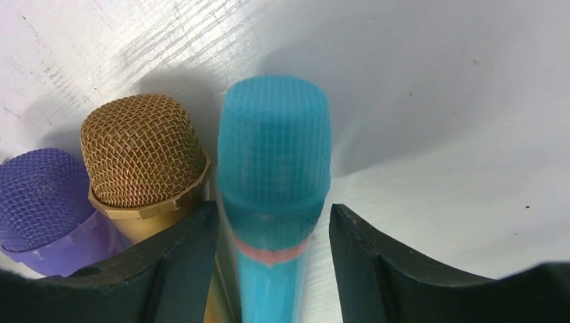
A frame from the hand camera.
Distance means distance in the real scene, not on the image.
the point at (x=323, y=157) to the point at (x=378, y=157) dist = 1.7 inches
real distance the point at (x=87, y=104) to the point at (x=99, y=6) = 1.8 inches
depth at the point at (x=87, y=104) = 6.2 inches
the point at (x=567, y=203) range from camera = 6.3 inches
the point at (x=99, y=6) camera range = 5.3 inches
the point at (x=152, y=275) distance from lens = 2.9 inches
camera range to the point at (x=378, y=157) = 6.2 inches
